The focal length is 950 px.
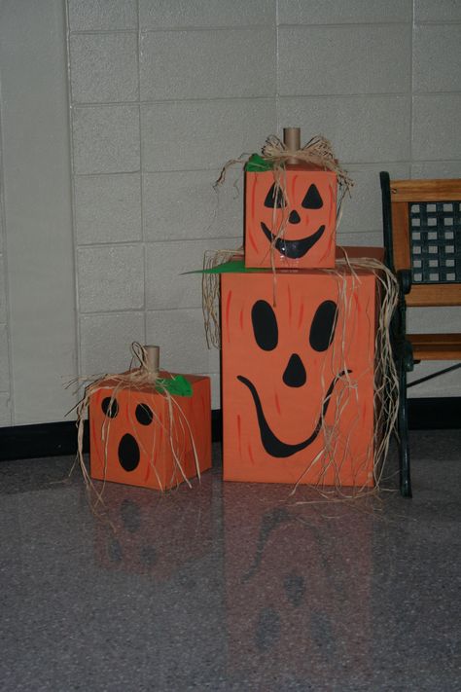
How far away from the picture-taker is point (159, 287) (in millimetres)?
3102

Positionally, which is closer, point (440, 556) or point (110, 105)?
point (440, 556)

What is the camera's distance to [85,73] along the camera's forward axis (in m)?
2.93

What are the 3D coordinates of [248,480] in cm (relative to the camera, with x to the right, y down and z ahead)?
(5, 39, 279)

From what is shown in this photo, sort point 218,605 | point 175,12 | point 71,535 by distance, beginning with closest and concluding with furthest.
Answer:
point 218,605 → point 71,535 → point 175,12

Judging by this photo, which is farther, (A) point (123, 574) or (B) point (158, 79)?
(B) point (158, 79)

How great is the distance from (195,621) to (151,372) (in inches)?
38.5

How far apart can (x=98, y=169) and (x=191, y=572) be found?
1383mm

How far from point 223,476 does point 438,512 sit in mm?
645

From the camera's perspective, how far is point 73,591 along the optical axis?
2.10 meters

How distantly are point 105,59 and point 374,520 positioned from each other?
1.61 meters

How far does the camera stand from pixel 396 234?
3.05 meters

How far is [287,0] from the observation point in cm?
299

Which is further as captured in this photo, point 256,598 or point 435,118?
point 435,118

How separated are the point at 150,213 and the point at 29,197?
0.38 metres

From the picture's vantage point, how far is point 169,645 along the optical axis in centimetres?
186

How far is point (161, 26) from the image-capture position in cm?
294

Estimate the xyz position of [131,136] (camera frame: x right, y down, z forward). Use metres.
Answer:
(-0.31, -0.66, 3.00)

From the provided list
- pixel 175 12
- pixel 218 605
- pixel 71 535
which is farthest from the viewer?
pixel 175 12

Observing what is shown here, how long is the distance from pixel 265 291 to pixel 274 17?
0.94 meters

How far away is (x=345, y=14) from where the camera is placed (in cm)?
302

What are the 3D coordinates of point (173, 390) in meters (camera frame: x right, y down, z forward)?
(-0.16, 0.13, 2.73)

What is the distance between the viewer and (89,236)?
9.92ft
